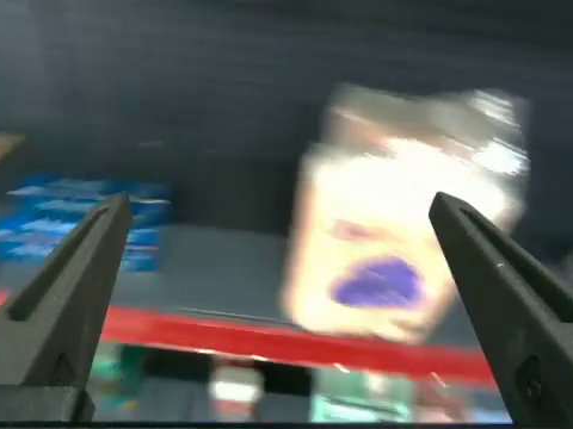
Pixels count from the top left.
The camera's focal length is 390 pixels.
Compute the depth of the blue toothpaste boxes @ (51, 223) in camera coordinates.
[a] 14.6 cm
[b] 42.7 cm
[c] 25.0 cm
b
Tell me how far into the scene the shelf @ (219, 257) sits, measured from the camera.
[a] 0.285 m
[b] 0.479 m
b
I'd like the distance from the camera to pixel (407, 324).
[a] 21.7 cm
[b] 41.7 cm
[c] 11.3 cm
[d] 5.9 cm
b
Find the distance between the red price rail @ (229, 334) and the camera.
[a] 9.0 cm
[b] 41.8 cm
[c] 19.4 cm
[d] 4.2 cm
b
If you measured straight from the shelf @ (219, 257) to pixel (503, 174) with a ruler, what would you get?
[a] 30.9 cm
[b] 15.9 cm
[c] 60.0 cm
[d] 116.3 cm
a
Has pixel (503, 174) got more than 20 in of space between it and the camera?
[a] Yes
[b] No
b
